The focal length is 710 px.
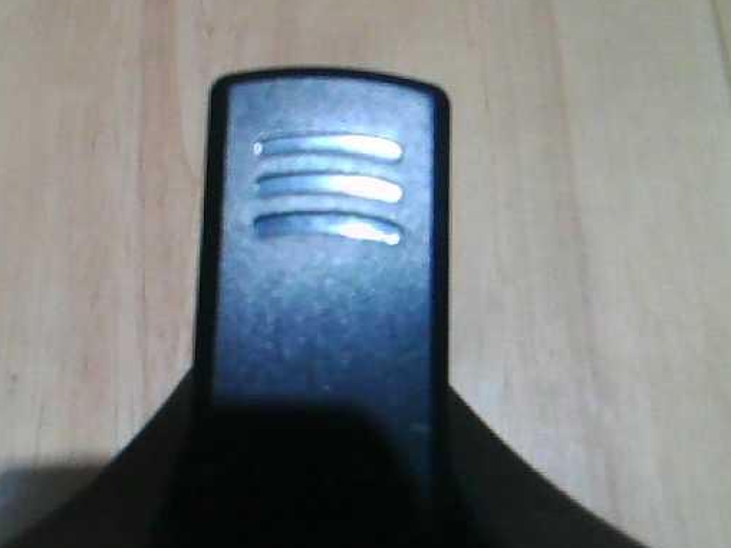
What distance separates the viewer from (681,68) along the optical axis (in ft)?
0.66

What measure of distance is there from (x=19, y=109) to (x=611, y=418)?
6.42 inches

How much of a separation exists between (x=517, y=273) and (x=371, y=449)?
10.3 centimetres

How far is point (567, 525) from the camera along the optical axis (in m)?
0.07

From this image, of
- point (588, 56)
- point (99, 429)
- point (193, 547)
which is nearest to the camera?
point (193, 547)

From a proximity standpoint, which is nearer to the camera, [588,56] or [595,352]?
[595,352]

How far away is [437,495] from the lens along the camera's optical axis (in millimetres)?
81

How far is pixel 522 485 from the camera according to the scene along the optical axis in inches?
3.23

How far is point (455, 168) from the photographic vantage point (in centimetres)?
18.5

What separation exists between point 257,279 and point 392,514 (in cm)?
3.0

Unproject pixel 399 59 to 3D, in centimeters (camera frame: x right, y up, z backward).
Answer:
(0.9, 5.9, -19.5)

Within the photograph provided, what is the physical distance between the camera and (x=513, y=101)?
7.62 inches

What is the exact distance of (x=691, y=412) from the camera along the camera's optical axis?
17.0cm

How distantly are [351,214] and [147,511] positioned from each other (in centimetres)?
4.1

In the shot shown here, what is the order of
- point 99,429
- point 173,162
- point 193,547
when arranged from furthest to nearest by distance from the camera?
point 173,162 > point 99,429 > point 193,547

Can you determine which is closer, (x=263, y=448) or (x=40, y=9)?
(x=263, y=448)

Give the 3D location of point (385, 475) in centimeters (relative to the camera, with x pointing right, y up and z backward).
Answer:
(0.2, -2.3, -8.3)

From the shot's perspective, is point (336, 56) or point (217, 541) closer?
point (217, 541)

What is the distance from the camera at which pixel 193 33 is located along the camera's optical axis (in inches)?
7.52

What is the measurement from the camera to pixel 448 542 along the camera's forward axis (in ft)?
0.24

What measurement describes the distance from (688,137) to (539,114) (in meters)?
0.04

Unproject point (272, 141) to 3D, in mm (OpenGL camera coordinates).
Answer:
(-12, 17, -89)

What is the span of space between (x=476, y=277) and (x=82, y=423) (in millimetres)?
97
